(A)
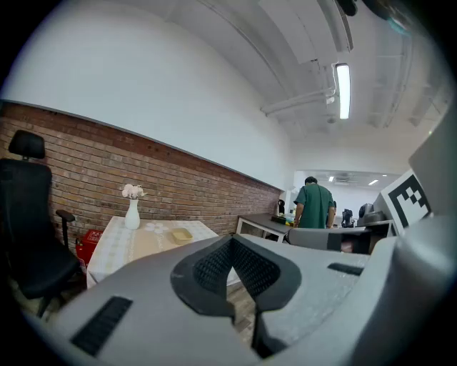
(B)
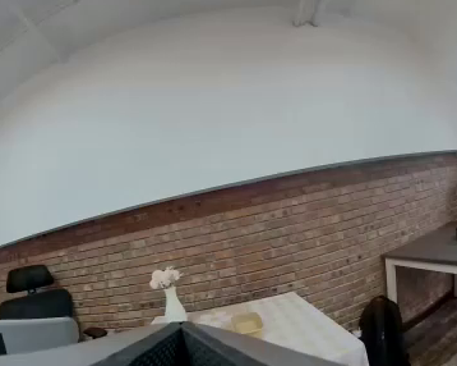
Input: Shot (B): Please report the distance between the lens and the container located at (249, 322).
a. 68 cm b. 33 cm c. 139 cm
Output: a.
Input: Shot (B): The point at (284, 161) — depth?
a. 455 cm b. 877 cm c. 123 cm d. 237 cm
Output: c.
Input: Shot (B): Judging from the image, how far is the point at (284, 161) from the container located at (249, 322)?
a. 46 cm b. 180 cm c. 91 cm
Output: c.
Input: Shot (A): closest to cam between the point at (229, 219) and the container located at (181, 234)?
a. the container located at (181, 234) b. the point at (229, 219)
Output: a.
